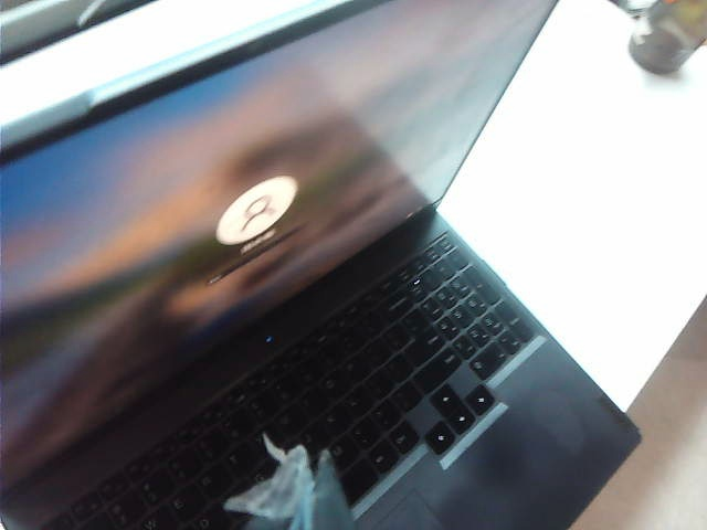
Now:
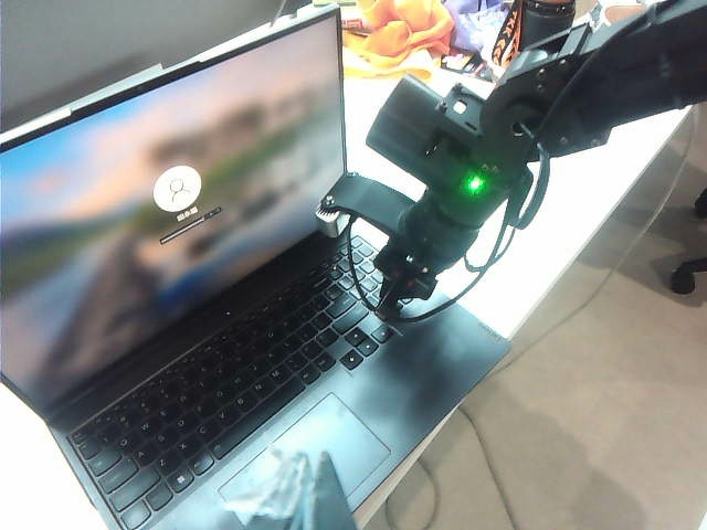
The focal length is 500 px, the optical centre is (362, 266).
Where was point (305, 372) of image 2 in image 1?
[378, 453]
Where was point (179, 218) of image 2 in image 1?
[244, 249]
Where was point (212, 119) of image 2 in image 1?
[351, 101]
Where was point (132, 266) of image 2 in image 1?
[155, 322]
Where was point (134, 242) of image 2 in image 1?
[168, 292]
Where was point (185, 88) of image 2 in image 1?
[332, 48]
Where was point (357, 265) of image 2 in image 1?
[447, 281]
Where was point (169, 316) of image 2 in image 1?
[191, 356]
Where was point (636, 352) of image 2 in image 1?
hidden
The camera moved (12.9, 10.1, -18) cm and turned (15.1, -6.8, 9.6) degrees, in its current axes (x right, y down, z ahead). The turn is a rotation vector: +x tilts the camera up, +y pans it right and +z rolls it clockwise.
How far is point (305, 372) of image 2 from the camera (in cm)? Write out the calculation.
Same point in image 1: (378, 453)
Lens distortion: small
Corrected for the turn = (378, 453) rotated by (-15.1, 6.8, -9.6) degrees = (494, 616)
Disparity in y = 616 − 372 = 244 px
Pixels from centre = 616 − 266 = 350 px
Depth = (focal length × move down − pixels from centre × move ahead) ÷ disparity = (500 × 10.1 − 350 × (-18)) ÷ 244 = (5050 − (-6300)) ÷ 244 = 11350 ÷ 244 = 46.5 cm
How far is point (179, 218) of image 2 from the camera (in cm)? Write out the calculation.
Same point in image 1: (244, 249)
Lens distortion: small
Corrected for the turn = (244, 249) rotated by (-15.1, 6.8, -9.6) degrees = (313, 397)
Disparity in y = 397 − 218 = 179 px
Pixels from centre = 397 − 266 = 131 px
Depth = (focal length × move down − pixels from centre × move ahead) ÷ disparity = (500 × 10.1 − 131 × (-18)) ÷ 179 = (5050 − (-2358)) ÷ 179 = 7408 ÷ 179 = 41.4 cm
